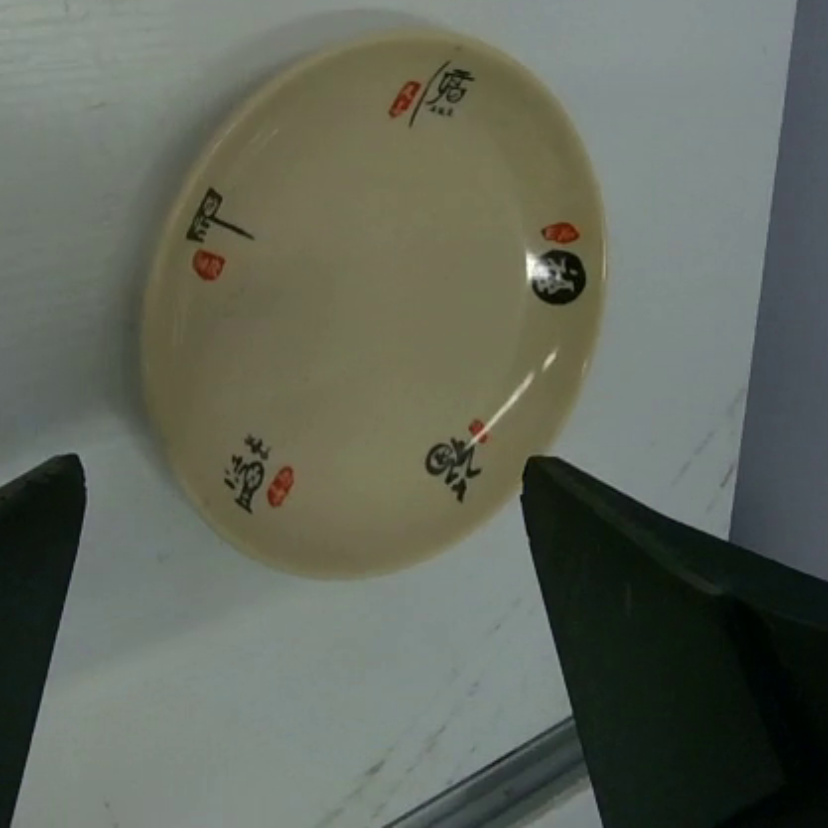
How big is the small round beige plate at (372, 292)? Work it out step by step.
Real size ≈ 15.0 cm
Edges: (257, 558), (489, 48)
Size in the image = √((489 − 257)² + (558 − 48)²) = 560 px
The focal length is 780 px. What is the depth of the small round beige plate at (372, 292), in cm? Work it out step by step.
Distance = focal length × real size / size in the image = 780 × 15.0 / 560 = 20.9 cm
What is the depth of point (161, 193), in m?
0.187
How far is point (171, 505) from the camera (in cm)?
21.0
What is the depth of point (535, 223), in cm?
24.1
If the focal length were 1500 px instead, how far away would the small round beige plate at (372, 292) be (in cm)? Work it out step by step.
Distance = focal length × real size / size in the image = 1500 × 15.0 / 560 = 40.2 cm
